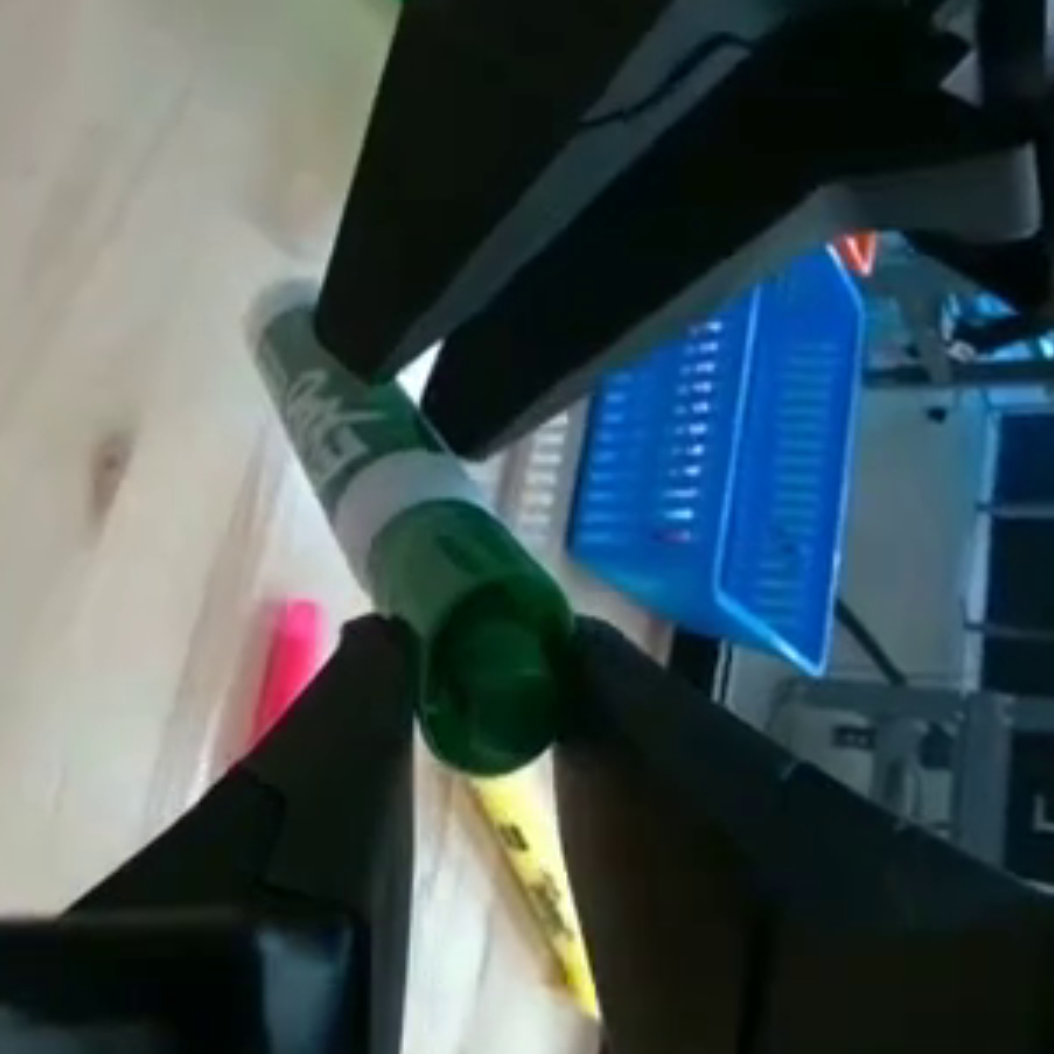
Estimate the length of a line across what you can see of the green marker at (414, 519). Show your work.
Real size ≈ 1.6 cm
Opposite edges: (344, 551), (478, 491)
Size in pixels = sqrt((478 - 344)^2 + (551 - 491)^2) = 147 px
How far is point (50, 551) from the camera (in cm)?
21.6
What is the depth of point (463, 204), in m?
0.116
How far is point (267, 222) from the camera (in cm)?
26.4
